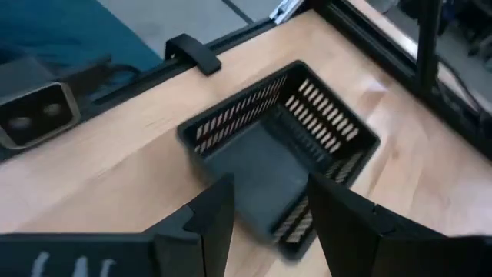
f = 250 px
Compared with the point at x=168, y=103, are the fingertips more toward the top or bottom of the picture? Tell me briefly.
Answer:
The fingertips are nearer the bottom of the picture than the point at x=168, y=103.
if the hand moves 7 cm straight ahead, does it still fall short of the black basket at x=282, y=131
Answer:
yes
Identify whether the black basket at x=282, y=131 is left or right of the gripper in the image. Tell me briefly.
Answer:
Going by the photo, right.
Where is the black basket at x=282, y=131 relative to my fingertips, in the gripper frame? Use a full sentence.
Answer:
You'd move 2.5 cm to the right, 2.9 cm down and 15.3 cm forward.
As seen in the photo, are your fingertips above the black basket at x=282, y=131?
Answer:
No.
